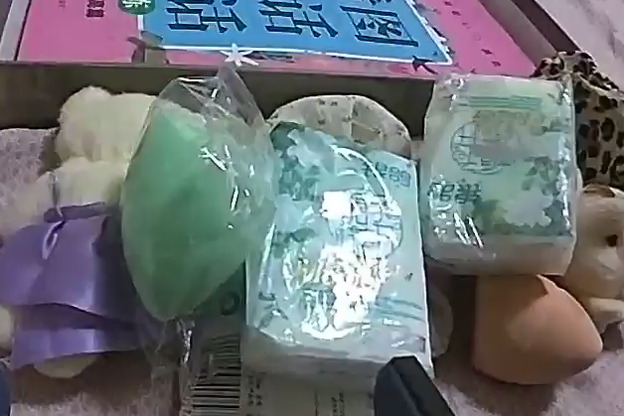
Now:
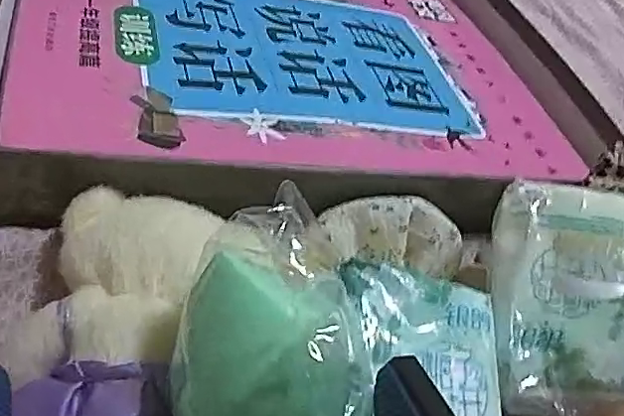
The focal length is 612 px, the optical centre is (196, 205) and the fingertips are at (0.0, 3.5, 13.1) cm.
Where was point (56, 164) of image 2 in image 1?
[56, 74]
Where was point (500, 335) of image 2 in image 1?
[422, 191]
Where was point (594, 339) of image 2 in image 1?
[508, 190]
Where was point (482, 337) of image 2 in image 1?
[401, 188]
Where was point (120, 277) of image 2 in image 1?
[99, 148]
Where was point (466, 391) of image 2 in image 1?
[381, 227]
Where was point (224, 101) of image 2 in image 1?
[207, 38]
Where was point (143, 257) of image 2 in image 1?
[117, 134]
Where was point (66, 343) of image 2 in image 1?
[53, 198]
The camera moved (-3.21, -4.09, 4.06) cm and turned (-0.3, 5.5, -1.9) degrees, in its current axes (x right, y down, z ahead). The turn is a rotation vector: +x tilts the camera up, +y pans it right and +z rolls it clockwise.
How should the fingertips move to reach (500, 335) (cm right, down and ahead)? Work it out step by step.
Match in image 1: (422, 191)
Lens distortion: too large to triangulate
Estimated depth: about 15.8 cm
Right of the camera: about 8.7 cm
Down from the camera: about 3.7 cm
From the fingertips = (right, down, depth) - fingertips = (8.7, 3.7, 15.8) - (0.0, 3.5, 13.1) = (8.7, 0.2, 2.7) cm
Between the fingers? no
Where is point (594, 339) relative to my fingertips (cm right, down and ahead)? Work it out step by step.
Match in image 1: (508, 190)
Lens distortion: too large to triangulate
Estimated depth: about 14.6 cm
Right of the camera: about 11.5 cm
Down from the camera: about 3.8 cm
From the fingertips = (right, down, depth) - fingertips = (11.5, 3.8, 14.6) - (0.0, 3.5, 13.1) = (11.5, 0.3, 1.5) cm
Between the fingers? no
